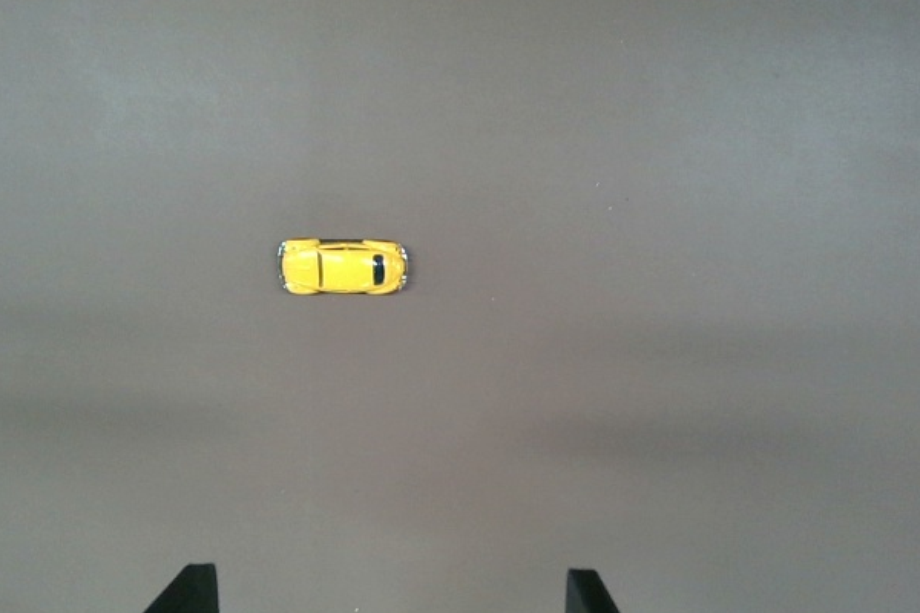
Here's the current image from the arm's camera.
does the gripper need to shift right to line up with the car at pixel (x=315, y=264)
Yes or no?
no

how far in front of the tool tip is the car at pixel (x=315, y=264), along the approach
approximately 35.3 cm

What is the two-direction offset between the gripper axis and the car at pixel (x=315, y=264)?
8.8 cm left / 10.5 cm up

